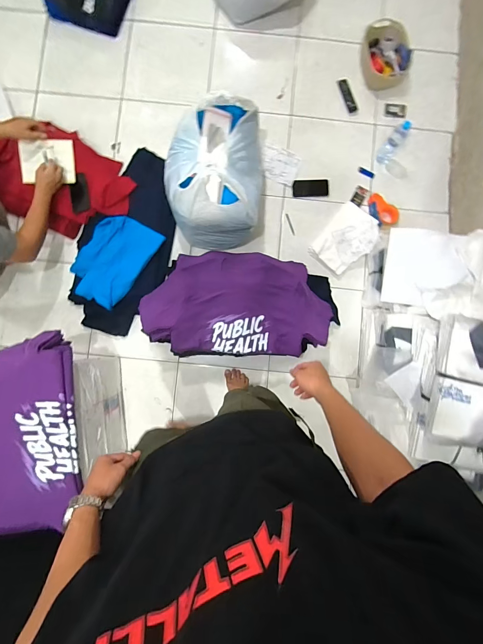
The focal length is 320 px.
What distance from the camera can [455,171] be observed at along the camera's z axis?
4.665 feet

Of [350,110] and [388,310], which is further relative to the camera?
[350,110]

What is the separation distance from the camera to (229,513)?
0.977 ft

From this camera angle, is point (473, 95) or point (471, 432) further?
point (473, 95)

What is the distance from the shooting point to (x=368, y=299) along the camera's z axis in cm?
136.3

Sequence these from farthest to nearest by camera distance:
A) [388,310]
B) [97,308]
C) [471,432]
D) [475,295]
[97,308]
[388,310]
[475,295]
[471,432]

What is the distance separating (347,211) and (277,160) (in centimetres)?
37.7

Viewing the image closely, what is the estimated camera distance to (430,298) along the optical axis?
1.145m

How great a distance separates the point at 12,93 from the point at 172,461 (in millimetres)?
1778

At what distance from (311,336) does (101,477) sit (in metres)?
0.861

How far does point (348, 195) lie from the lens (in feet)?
4.626

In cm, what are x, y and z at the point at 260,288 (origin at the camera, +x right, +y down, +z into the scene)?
(7.0, -12.1, 116.9)

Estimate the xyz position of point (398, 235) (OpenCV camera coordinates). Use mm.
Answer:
(560, -308, 1153)

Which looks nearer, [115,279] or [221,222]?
[221,222]

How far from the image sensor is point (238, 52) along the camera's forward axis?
4.724 ft

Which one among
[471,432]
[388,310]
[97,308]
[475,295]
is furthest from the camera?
[97,308]

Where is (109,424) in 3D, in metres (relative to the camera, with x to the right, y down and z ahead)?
(-0.489, 0.378, 1.193)

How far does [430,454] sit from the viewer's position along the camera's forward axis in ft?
3.568

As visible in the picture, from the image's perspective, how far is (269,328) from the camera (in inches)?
47.51

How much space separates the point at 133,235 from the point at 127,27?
971 millimetres

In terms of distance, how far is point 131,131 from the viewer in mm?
1440

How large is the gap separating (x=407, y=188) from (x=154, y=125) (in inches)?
45.38

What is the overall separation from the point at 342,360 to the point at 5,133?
1.634 metres
